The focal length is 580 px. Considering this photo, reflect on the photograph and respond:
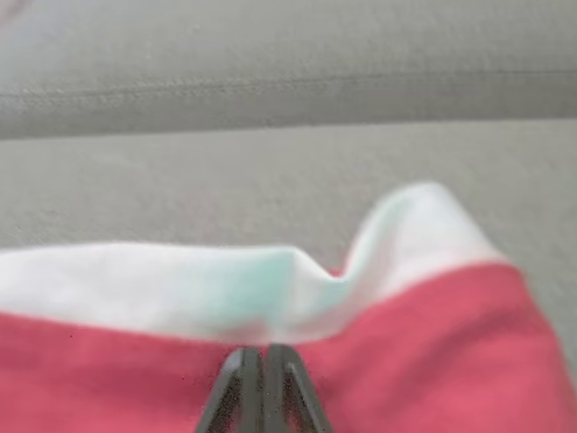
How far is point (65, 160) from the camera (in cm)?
23.0

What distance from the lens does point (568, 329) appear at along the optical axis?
137 mm

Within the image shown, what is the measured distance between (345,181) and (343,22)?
0.244 m

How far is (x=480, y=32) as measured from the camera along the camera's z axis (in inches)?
16.02

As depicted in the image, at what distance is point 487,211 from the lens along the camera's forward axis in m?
0.183

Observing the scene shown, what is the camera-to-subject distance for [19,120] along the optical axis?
0.407m

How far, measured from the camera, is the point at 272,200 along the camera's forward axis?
193 mm

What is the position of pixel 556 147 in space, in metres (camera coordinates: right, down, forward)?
(0.096, -0.024, 0.220)

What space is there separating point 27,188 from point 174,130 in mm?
196

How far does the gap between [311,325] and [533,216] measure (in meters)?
0.094

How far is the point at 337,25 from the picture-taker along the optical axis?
0.416m

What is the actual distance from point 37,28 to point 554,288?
429 millimetres

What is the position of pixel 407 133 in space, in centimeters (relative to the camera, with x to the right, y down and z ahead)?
(4.6, -3.1, 23.7)

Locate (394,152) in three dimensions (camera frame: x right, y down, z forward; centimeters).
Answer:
(3.9, -2.3, 22.2)

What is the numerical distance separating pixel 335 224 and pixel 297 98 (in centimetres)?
23.1

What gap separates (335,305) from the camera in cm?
12.1

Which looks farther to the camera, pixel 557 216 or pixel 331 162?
pixel 331 162

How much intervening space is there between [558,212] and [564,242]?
0.016 metres

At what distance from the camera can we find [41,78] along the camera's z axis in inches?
16.20
